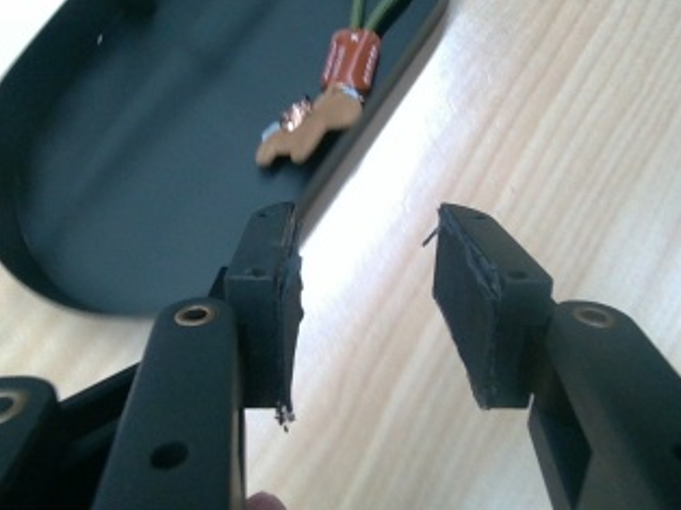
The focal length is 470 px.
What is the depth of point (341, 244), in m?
0.230
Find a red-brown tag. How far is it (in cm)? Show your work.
Location: (352, 59)
Edges: (328, 57), (376, 62)
Apparent size = sqrt((376 - 328)^2 + (62 - 57)^2) = 48 px
Real size: about 2.4 cm
Depth = focal length * real size / apparent size = 470 * 2.4 / 48 = 23.5 cm
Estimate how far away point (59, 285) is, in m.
0.232
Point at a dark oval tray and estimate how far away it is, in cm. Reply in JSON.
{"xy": [120, 183], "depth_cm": 24.2}
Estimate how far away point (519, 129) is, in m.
0.238
